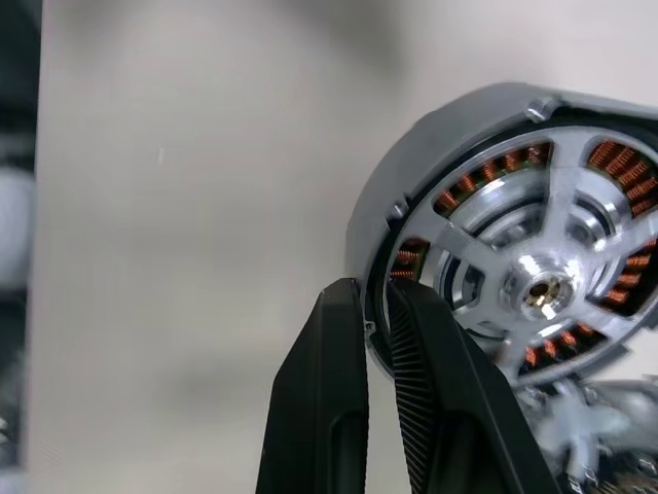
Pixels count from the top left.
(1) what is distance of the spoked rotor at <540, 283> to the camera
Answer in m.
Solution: About 0.090 meters from the camera.
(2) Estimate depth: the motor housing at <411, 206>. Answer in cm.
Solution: Close to 8.4 centimeters.
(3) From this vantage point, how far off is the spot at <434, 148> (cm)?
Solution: Estimated at 8.4 centimeters.
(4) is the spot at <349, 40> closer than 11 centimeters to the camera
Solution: nope
